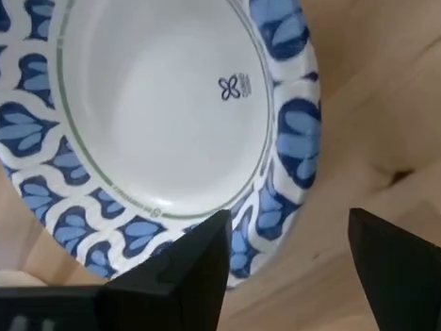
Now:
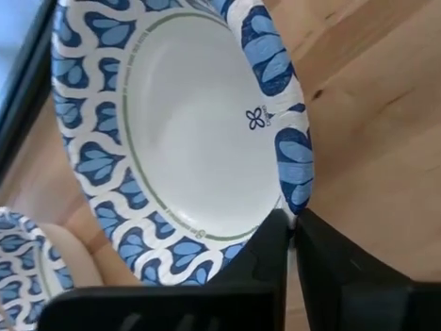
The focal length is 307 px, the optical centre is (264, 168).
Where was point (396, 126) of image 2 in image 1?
hidden
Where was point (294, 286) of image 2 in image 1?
[253, 280]
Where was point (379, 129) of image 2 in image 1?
hidden
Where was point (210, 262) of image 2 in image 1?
hidden
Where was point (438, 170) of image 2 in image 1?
[349, 134]
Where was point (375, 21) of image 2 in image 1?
out of view
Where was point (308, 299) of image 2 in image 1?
on the gripper
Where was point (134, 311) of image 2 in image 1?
on the gripper
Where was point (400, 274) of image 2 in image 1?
on the gripper
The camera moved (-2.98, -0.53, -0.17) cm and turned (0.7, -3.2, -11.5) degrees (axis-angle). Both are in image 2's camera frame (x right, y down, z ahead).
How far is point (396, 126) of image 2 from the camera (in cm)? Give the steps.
Same point in image 1: hidden, so can't triangulate
Depth: about 14.0 cm
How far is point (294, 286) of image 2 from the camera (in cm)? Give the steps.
Same point in image 1: (253, 280)
Lens distortion: small
Corrected for the turn = (253, 280) rotated by (-0.7, 3.2, 11.5) degrees = (247, 281)
Parallax in x = 247 - 294 = -47 px
Pixels from centre = 247 - 264 = -17 px
Depth = (focal length * move right - pixels from centre * move ahead) / parallax = (307 * (-2.98) - (-17) * (-0.17)) / (-47) = (-914.86 - 2.89) / (-47) = -917.75 / (-47) = 19.5 cm
